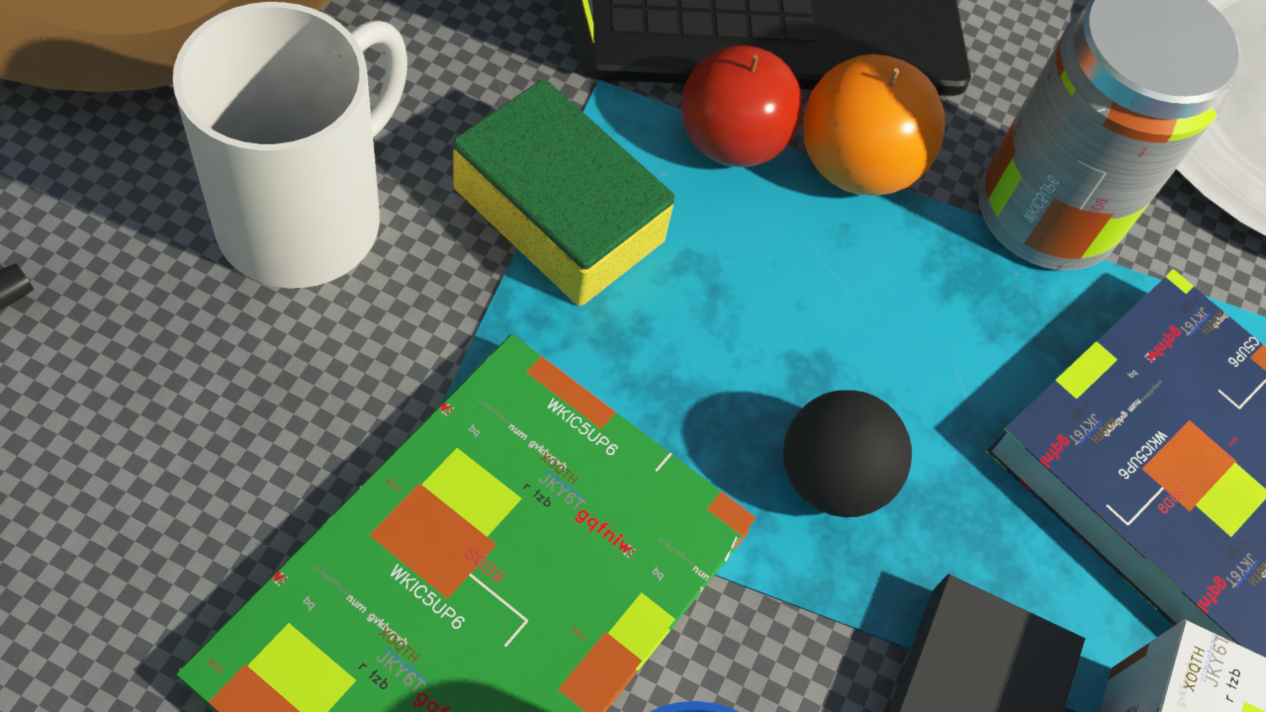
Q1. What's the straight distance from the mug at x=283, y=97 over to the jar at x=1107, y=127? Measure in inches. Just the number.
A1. 14.9

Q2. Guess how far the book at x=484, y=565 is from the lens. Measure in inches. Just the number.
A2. 23.0

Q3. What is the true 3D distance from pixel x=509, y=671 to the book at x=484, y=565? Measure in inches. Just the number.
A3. 1.9

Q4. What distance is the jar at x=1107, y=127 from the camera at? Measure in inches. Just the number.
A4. 24.0

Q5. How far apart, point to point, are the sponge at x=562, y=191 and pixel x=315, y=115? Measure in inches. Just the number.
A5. 4.9

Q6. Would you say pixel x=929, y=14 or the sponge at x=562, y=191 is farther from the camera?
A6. pixel x=929, y=14

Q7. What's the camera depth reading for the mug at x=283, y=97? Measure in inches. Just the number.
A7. 25.6

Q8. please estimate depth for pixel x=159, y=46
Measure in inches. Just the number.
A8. 27.8

